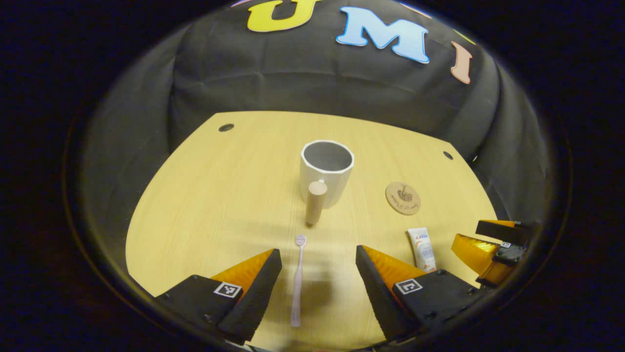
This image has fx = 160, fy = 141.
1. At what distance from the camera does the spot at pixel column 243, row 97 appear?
57.1 cm
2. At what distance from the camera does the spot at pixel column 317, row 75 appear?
50.6 cm
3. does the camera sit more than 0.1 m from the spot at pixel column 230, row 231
yes
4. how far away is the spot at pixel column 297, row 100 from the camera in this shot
59.4 cm
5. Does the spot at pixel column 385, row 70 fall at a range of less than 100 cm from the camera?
yes
